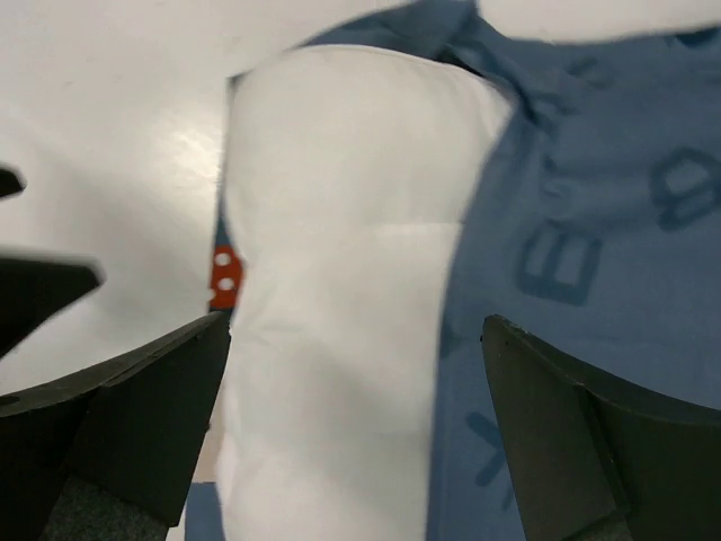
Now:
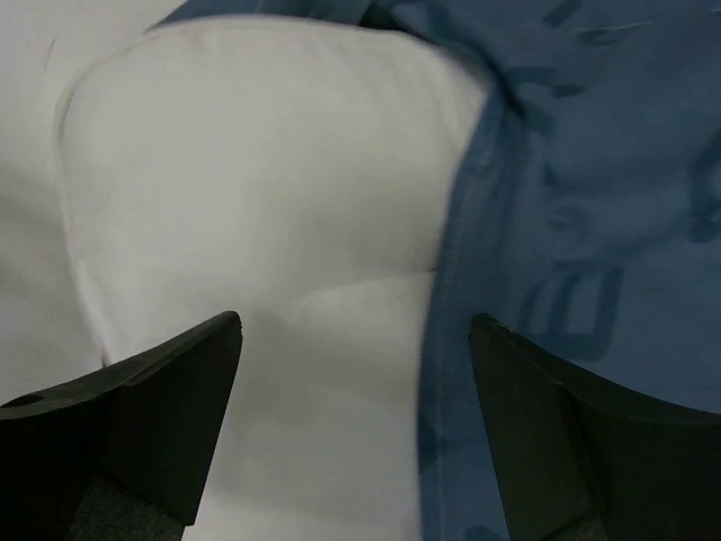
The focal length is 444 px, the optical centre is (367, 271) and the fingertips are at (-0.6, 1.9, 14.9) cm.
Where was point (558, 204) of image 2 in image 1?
[555, 182]
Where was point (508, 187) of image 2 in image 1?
[523, 167]
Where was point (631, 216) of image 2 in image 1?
[610, 198]
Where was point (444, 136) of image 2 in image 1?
[481, 133]
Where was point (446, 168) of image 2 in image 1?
[481, 151]
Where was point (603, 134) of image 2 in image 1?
[593, 139]
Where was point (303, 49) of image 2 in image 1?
[395, 68]
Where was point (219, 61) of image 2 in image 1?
[339, 70]
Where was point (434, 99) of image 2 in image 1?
[478, 106]
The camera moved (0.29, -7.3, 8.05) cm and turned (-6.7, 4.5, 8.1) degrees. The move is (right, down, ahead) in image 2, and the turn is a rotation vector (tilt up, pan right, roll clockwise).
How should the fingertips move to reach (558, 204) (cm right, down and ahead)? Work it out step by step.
Match in image 1: (555, 182)
Lens distortion: small
Corrected for the turn = (555, 182) rotated by (6.7, -4.5, -8.1) degrees = (503, 106)
Parallax in y = 106 − 204 = -98 px
Pixels from centre = 106 − 271 = -165 px
Depth = (focal length × move down − pixels from centre × move ahead) / parallax = (444 × (-7.3) − (-165) × 8.05) / (-98) = (-3241.2 − (-1328.25)) / (-98) = -1912.95 / (-98) = 19.5 cm
Right of the camera = (x − centre x) × depth / focal length = (558 − 367) × 19.5 / 444 = 8.4 cm
Down from the camera = (y − centre y) × depth / focal length = (204 − 271) × 19.5 / 444 = -2.9 cm
Offset = (right, down, depth) − fingertips = (8.4, -2.9, 19.5) − (-0.6, 1.9, 14.9) = (9.0, -4.8, 4.6) cm
Between the fingers? no
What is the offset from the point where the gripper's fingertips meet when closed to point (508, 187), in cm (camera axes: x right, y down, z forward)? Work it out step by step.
Match in image 1: (523, 167)
Lens distortion: small
Corrected for the turn = (523, 167) rotated by (6.7, -4.5, -8.1) degrees = (470, 95)
Parallax in y = 95 − 187 = -92 px
Pixels from centre = 95 − 271 = -176 px
Depth = (focal length × move down − pixels from centre × move ahead) / parallax = (444 × (-7.3) − (-176) × 8.05) / (-92) = (-3241.2 − (-1416.8)) / (-92) = -1824.4 / (-92) = 19.8 cm
Right of the camera = (x − centre x) × depth / focal length = (508 − 367) × 19.8 / 444 = 6.3 cm
Down from the camera = (y − centre y) × depth / focal length = (187 − 271) × 19.8 / 444 = -3.7 cm
Offset = (right, down, depth) − fingertips = (6.3, -3.7, 19.8) − (-0.6, 1.9, 14.9) = (6.9, -5.6, 4.9) cm
Between the fingers? no
